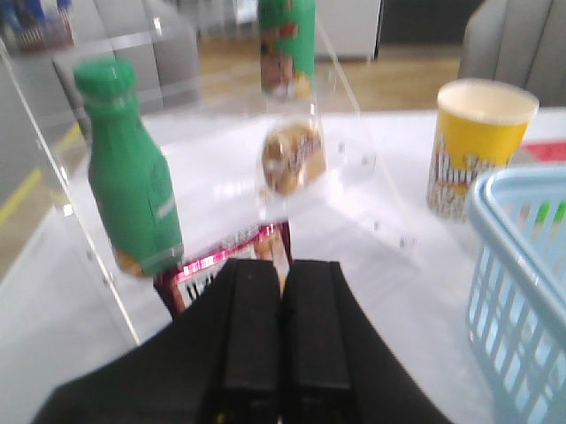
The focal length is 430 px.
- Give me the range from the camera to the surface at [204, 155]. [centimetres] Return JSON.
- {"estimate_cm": 79.9}
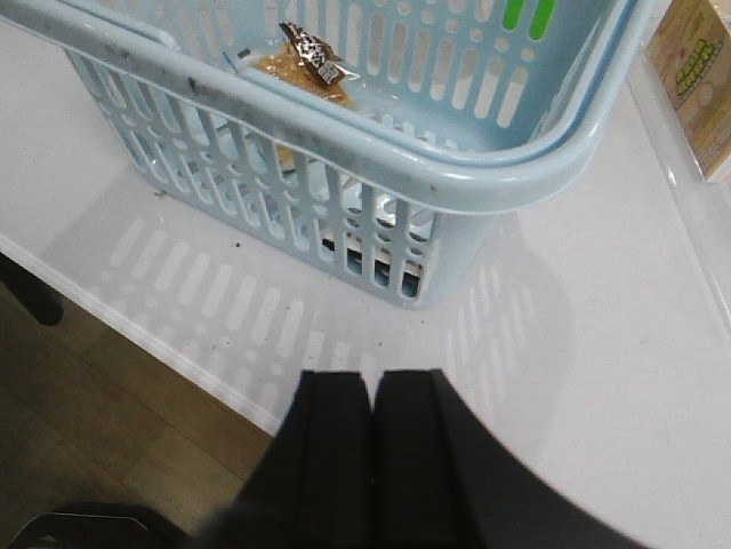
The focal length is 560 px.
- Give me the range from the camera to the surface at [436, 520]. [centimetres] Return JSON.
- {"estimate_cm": 7.4}
